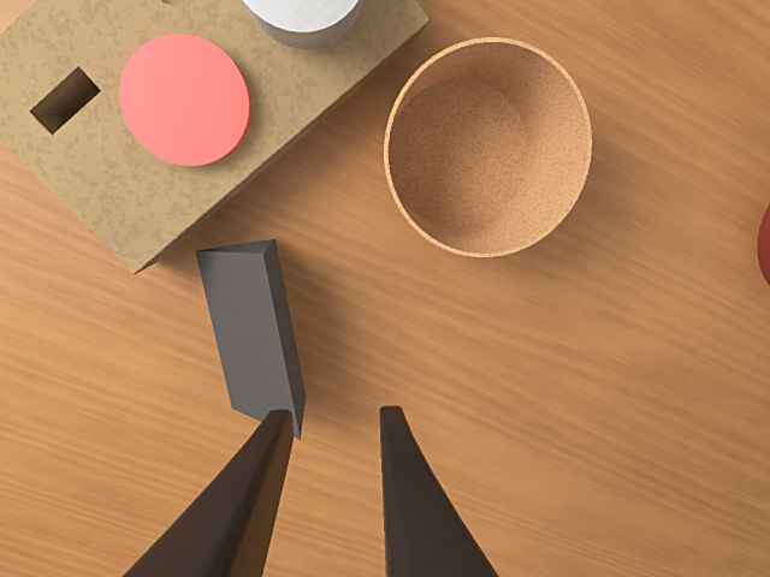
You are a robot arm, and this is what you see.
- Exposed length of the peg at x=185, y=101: 0.7 centimeters
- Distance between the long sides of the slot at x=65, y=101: 1.3 centimeters
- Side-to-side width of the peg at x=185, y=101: 5.4 centimeters
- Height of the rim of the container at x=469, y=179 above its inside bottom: 5.6 centimeters
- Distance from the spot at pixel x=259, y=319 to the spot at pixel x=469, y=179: 13.2 centimeters
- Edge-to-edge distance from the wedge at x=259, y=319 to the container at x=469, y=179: 6.3 centimeters
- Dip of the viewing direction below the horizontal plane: 75 degrees
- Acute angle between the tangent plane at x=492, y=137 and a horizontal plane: 0 degrees
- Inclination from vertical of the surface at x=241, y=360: 41 degrees
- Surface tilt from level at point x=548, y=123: 84 degrees
